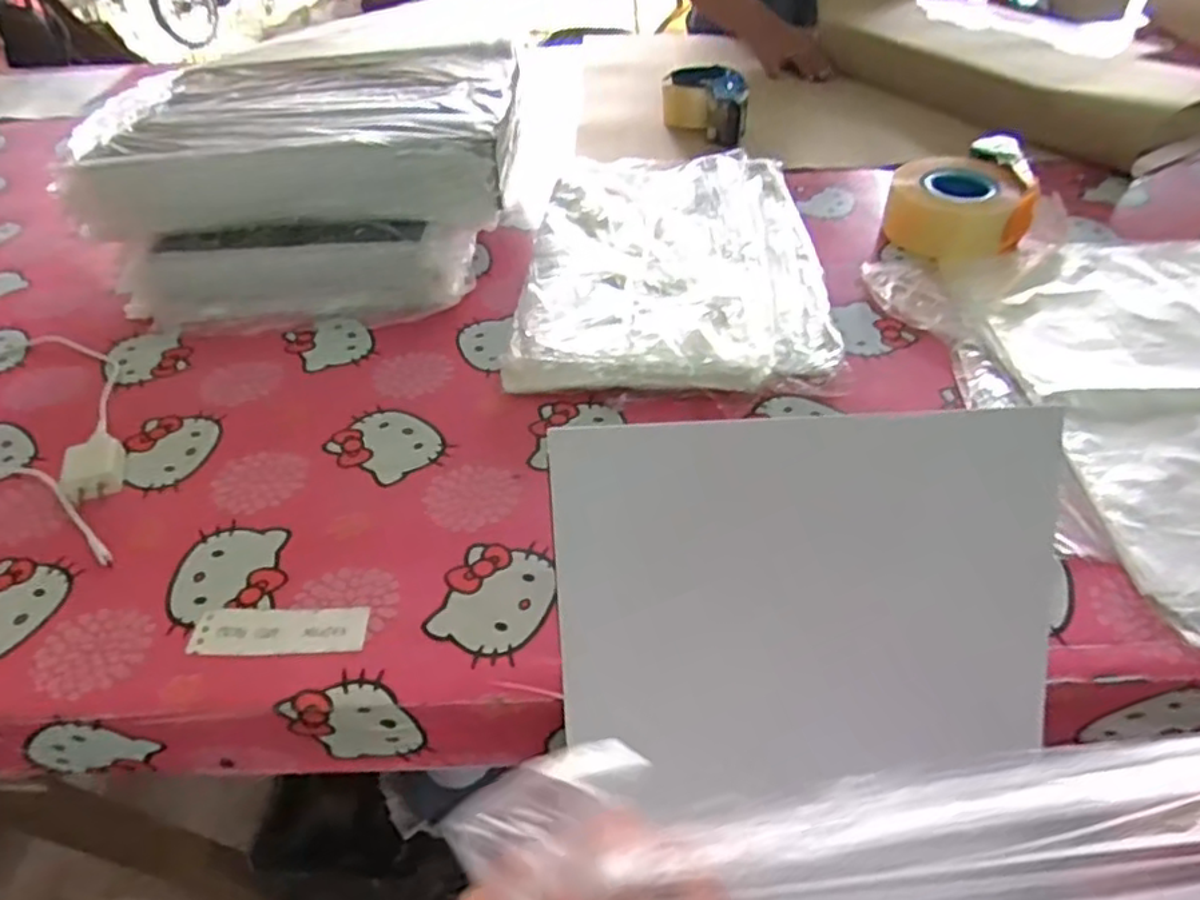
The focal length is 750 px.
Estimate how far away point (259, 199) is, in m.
0.695
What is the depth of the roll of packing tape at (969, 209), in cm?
74.3
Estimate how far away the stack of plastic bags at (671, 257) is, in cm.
71.2
